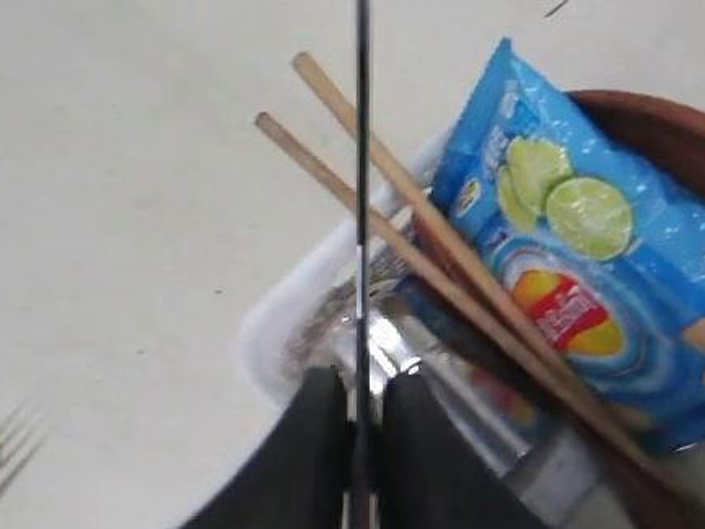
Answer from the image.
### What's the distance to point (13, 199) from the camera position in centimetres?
38.5

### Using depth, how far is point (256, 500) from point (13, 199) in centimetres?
34.5

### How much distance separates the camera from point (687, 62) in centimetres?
37.0

